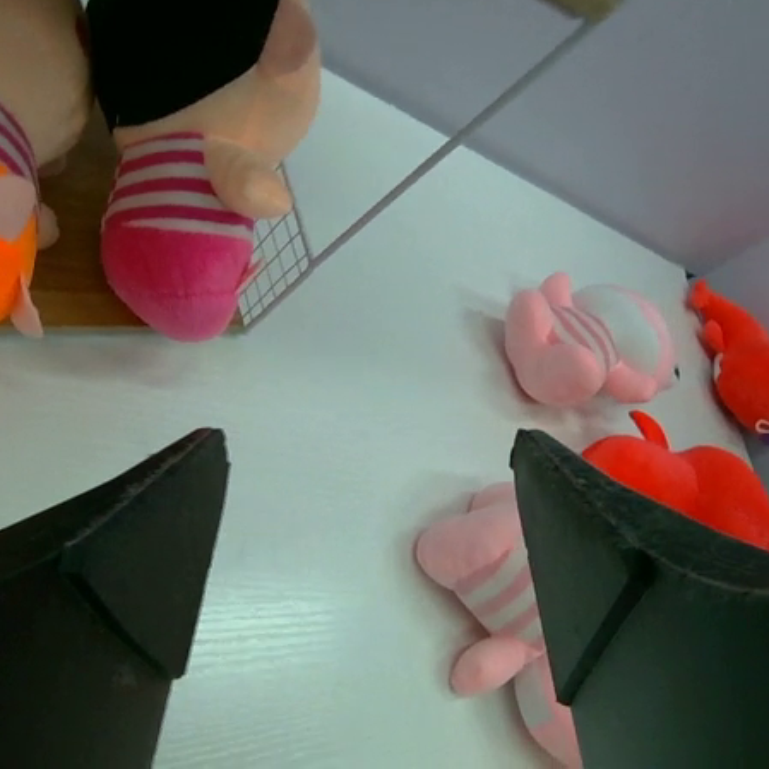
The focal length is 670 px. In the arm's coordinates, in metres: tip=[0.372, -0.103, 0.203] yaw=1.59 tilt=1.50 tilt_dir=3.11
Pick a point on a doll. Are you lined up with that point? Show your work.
Doll: at (202, 33)
Spot straight below the gripper: (91, 610)
Gap right in the picture ≈ -0.047 m (as if seen from straight overhead; perspective puts the point's pixel right of the landing spot)
Gap up in the picture ≈ 0.190 m
Picture right, in the arm's axes = (cos(yaw), sin(yaw)) = (cos(1.59), sin(1.59)) = (-0.019, 1.000)
Picture up, in the arm's axes = (-sin(yaw), cos(yaw)) = (-1.000, -0.019)
Move = gap right * picture right + gap up * picture up = -0.047 * (-0.019, 1.000) + 0.190 * (-1.000, -0.019) = (-0.189, -0.051) m
New position = tip + move = (0.372, -0.103) + (-0.189, -0.051) = (0.183, -0.154) m
Distance to move = sqrt((-0.189)^2 + (-0.051)^2) = 0.196 m
Lined up (within 0.02 m)? 0.196 >= 0.02, so no
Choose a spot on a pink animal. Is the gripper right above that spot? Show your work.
Pink animal: at (574, 345)
Spot straight below the gripper: (91, 610)
Gap right in the picture ≈ 0.278 m
Gap up in the picture ≈ 0.222 m
Picture right, in the arm's axes = (cos(yaw), sin(yaw)) = (cos(1.59), sin(1.59)) = (-0.019, 1.000)
Picture up, in the arm's axes = (-sin(yaw), cos(yaw)) = (-1.000, -0.019)
Move = gap right * picture right + gap up * picture up = 0.278 * (-0.019, 1.000) + 0.222 * (-1.000, -0.019) = (-0.227, 0.274) m
New position = tip + move = (0.372, -0.103) + (-0.227, 0.274) = (0.145, 0.171) m
Distance to move = sqrt((-0.227)^2 + 0.274^2) = 0.356 m
Lined up (within 0.02 m)? 0.356 >= 0.02, so no
